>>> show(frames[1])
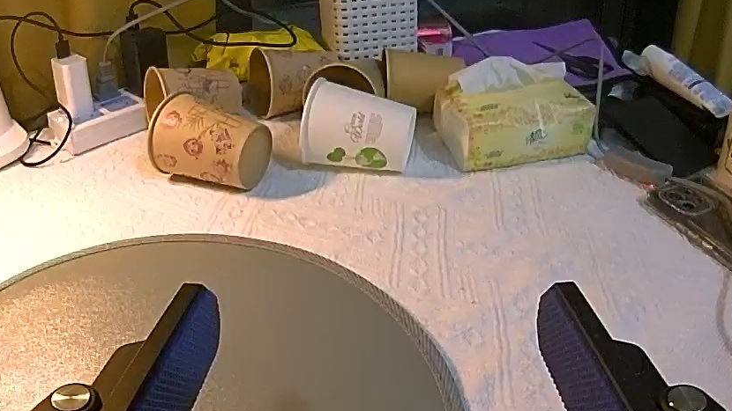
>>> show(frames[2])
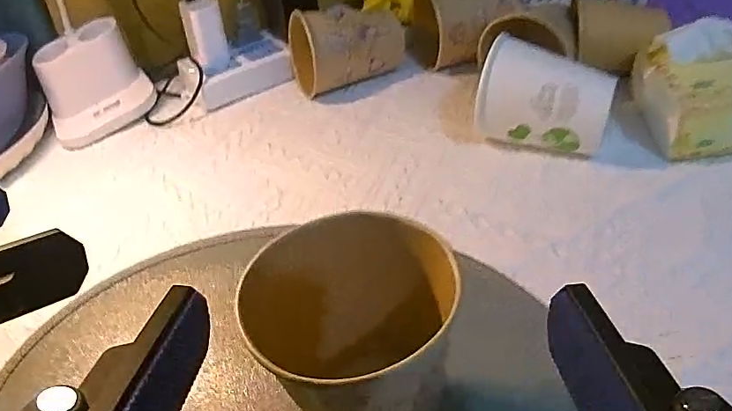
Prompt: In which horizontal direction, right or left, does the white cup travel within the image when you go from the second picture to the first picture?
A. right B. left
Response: B. left

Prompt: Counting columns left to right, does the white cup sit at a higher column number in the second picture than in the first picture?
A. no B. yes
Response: B. yes

